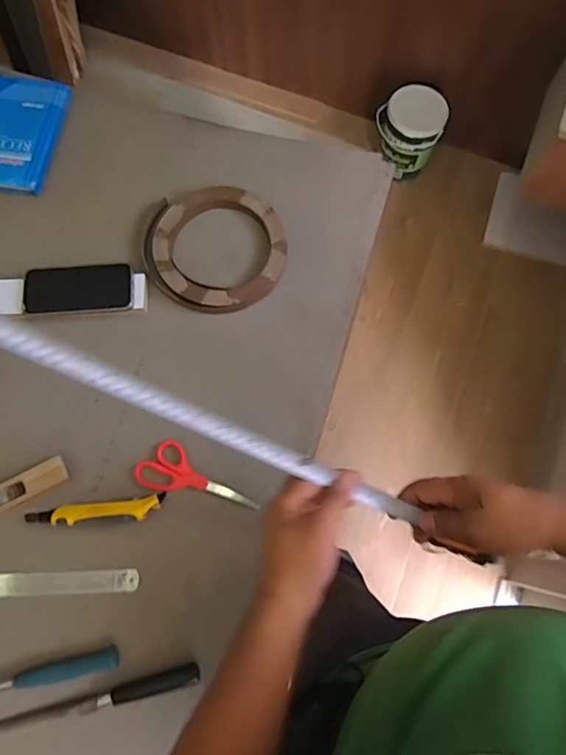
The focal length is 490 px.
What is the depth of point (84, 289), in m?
0.759
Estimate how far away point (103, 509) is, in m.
0.662
